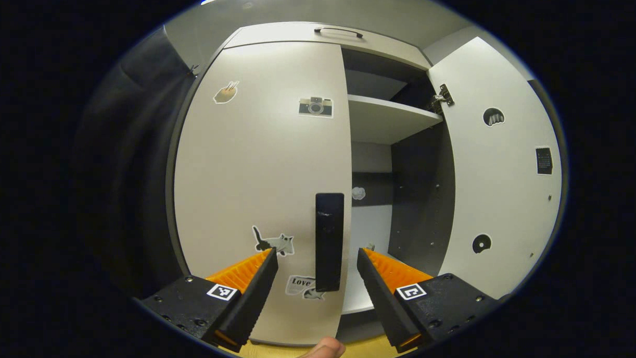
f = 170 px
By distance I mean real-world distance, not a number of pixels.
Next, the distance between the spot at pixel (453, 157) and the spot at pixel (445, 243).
Approximately 20.6 cm.
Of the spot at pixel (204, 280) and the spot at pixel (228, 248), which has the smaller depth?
The spot at pixel (204, 280).
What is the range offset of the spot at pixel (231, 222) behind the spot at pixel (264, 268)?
Approximately 7.1 cm.
